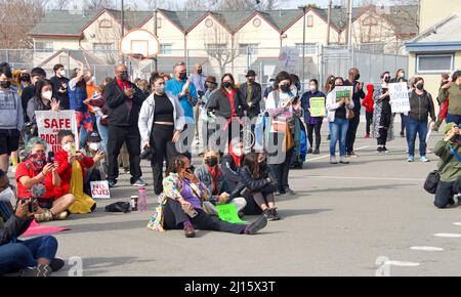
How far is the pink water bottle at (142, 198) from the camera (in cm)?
1193.0
